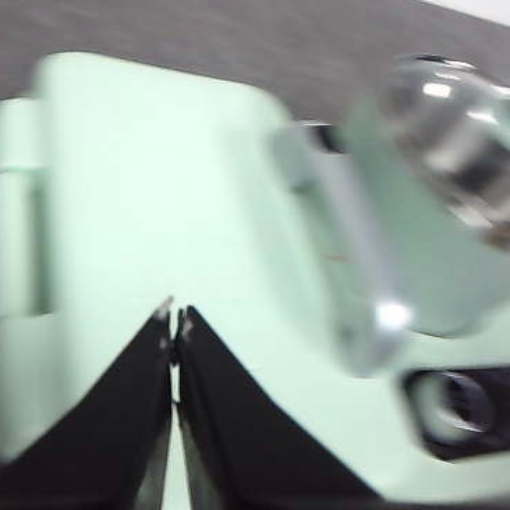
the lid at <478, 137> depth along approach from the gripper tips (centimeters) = 24
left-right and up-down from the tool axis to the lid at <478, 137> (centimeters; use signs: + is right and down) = 17, 3
